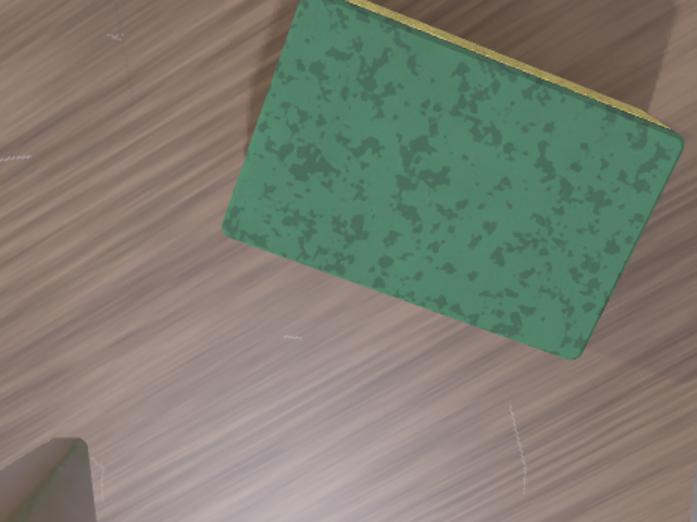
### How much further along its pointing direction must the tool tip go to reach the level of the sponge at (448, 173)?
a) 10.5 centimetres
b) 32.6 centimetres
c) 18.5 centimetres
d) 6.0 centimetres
a

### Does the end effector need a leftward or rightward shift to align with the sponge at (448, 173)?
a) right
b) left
a

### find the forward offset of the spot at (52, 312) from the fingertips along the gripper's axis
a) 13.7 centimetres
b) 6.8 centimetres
a

